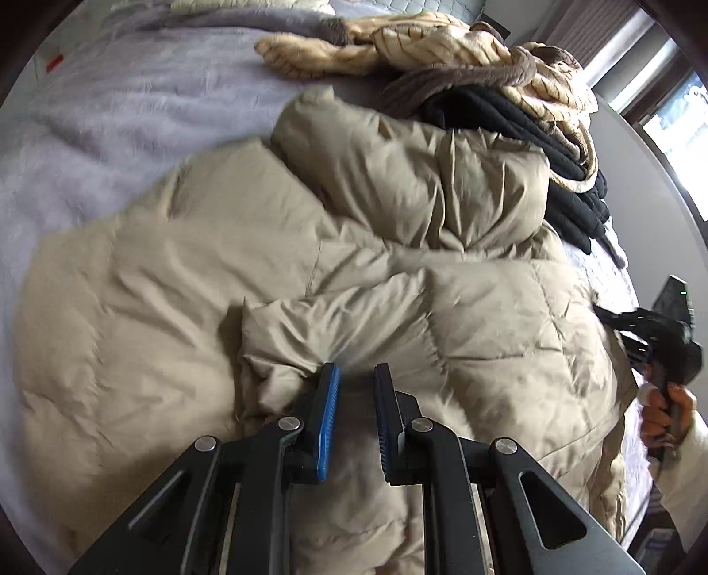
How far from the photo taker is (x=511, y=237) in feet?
0.591

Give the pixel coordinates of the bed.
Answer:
(111, 115)

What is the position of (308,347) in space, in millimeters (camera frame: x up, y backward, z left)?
(-17, -105, 19)

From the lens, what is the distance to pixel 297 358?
102 millimetres

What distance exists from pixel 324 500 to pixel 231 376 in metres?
0.061

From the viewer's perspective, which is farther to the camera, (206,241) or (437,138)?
(437,138)

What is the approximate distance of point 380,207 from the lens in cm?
14.5

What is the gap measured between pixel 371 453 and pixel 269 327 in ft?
0.211

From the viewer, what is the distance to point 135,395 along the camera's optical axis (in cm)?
7.6

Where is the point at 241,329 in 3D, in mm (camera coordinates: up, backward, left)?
(-10, -99, 44)

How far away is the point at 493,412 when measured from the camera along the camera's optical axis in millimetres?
115

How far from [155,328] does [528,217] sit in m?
0.248

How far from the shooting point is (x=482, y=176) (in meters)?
0.168

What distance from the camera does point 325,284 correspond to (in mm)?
124

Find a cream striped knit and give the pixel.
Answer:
(465, 49)

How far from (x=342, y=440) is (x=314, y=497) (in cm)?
2.7

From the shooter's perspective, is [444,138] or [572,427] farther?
[444,138]

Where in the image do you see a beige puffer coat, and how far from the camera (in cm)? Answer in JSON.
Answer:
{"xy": [221, 266], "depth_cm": 10.3}

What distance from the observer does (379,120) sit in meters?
0.187

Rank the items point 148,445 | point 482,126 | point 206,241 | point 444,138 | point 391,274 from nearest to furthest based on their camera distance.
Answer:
1. point 148,445
2. point 206,241
3. point 391,274
4. point 444,138
5. point 482,126
